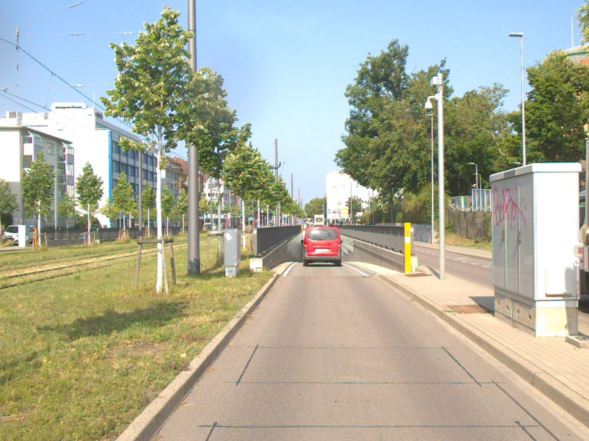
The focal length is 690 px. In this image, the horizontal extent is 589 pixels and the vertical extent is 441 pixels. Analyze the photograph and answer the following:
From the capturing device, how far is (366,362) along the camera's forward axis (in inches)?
313

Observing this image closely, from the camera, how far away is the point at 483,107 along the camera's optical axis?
249 feet

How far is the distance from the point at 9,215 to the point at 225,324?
6911cm

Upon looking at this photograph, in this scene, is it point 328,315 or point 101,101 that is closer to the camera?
point 328,315

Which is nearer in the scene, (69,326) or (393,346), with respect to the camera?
(393,346)

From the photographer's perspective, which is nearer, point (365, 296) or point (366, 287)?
point (365, 296)

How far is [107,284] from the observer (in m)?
19.8

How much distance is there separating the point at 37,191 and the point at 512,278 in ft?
134

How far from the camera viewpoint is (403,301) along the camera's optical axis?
14.9 metres

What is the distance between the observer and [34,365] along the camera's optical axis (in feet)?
24.9

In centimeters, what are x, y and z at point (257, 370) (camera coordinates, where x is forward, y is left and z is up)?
(758, 40, -155)

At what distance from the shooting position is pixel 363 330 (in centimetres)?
1050

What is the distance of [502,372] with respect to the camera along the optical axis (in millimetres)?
7384

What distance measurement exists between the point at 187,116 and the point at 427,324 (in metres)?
7.60

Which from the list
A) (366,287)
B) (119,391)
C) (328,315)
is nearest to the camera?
(119,391)

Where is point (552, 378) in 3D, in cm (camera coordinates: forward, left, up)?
(642, -244, -143)

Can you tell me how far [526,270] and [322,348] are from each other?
2.94 m

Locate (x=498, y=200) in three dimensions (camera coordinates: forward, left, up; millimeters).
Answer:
(10562, -3153, 303)

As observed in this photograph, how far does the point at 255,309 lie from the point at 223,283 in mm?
5711

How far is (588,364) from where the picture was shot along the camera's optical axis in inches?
277

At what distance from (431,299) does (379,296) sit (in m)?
2.39

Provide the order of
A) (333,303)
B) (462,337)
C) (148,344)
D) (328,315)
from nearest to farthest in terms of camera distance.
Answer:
(148,344) < (462,337) < (328,315) < (333,303)

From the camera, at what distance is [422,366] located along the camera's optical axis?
772 centimetres
